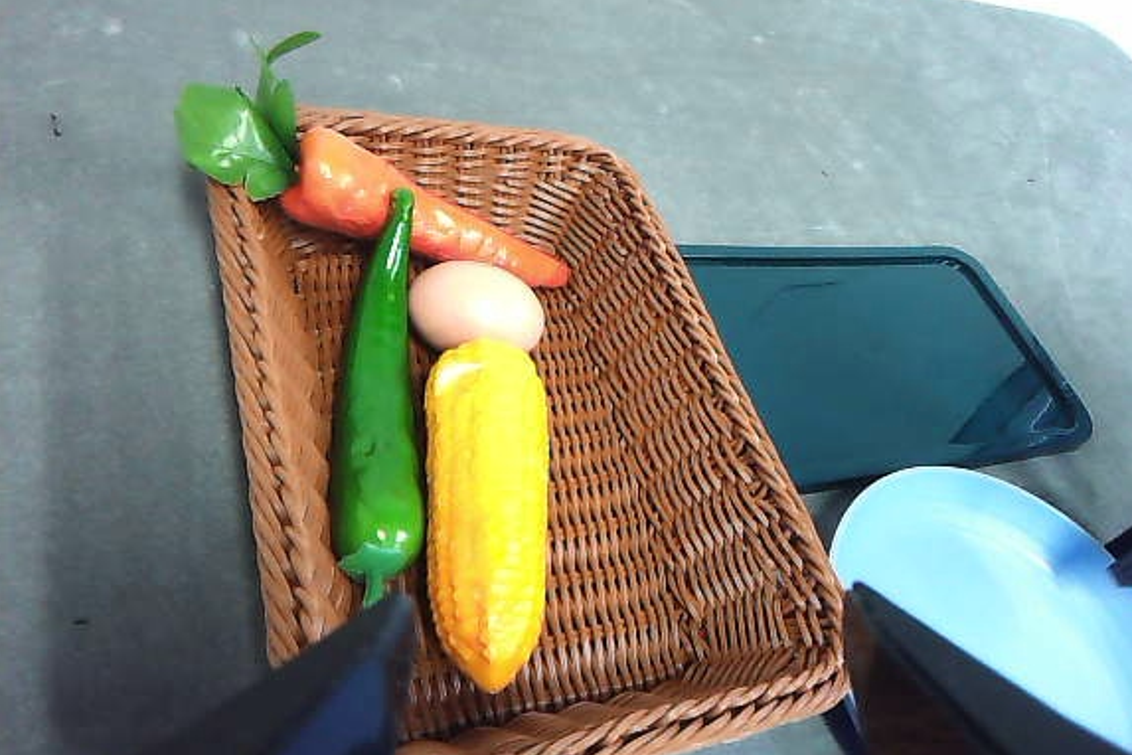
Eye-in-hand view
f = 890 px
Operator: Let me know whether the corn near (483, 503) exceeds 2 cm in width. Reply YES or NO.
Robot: YES
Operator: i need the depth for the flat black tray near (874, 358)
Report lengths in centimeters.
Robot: 53.8 cm
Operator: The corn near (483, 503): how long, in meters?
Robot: 0.136 m
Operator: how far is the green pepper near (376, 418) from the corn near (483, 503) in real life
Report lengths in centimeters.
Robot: 5.8 cm
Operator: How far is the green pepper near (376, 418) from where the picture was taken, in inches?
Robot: 13.5 in
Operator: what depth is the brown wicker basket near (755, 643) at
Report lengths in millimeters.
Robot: 347 mm
